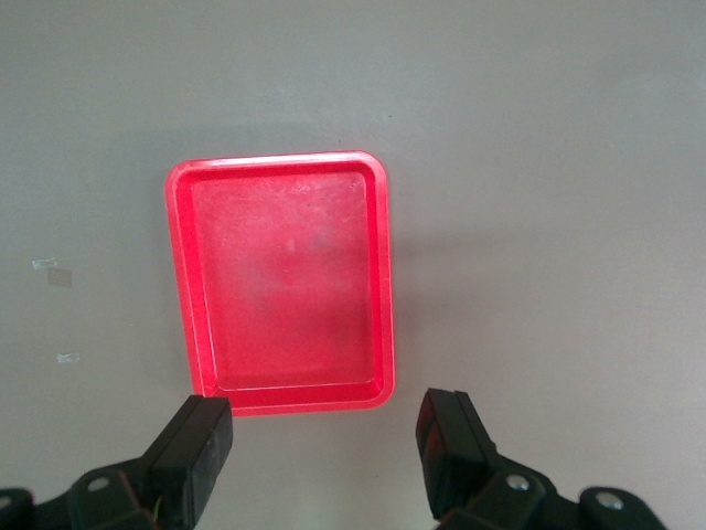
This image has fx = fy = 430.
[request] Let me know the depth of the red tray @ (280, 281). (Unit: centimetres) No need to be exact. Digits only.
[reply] 56
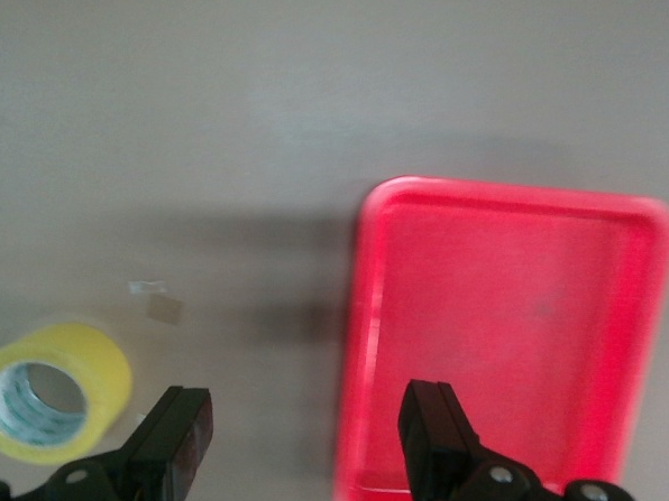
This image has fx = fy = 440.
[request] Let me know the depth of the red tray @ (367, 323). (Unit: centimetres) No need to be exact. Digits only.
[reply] 36
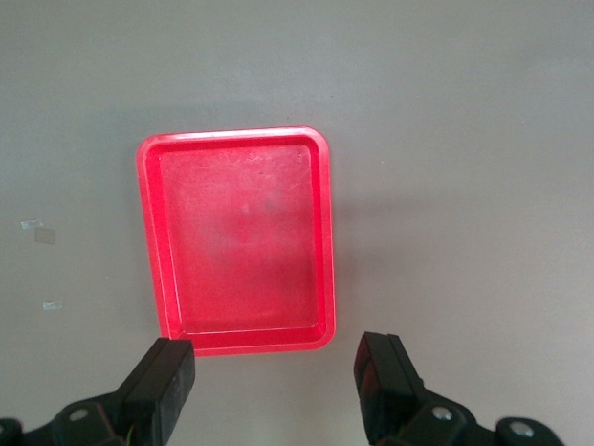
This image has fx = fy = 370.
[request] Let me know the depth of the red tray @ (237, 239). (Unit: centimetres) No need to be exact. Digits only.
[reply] 56
